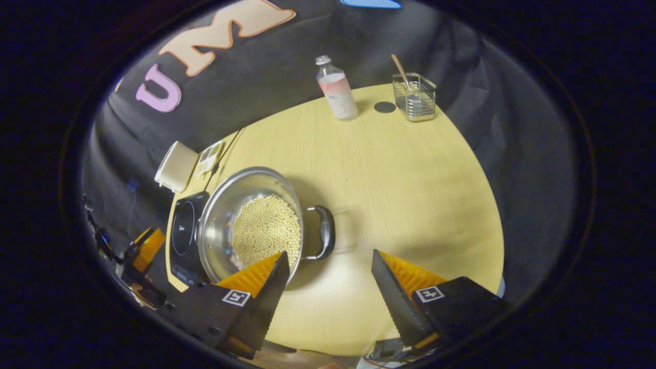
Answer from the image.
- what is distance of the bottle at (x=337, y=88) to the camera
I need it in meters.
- Looks like 0.279 meters.
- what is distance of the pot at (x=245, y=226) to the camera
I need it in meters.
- Looks like 0.334 meters.
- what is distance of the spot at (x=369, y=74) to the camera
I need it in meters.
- Looks like 0.353 meters.
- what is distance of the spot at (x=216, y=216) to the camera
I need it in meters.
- Looks like 0.313 meters.
